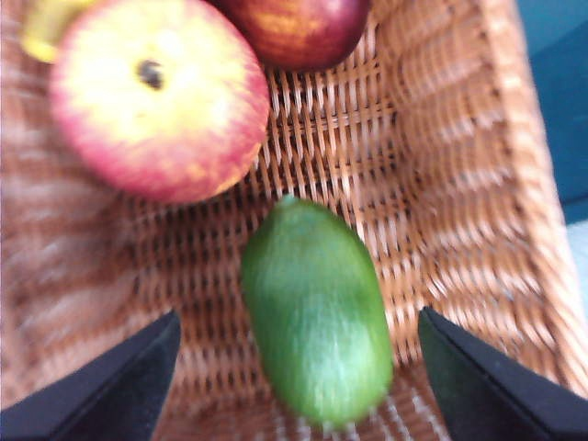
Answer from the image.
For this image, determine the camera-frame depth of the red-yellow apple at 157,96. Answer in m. ~0.124 m
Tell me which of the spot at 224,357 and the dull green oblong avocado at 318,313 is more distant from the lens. the spot at 224,357
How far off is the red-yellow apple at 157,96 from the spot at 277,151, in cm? ~7.8 cm
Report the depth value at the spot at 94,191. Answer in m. ~0.173 m
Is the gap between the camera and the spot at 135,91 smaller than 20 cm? yes
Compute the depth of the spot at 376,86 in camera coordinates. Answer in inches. ~7.8 in
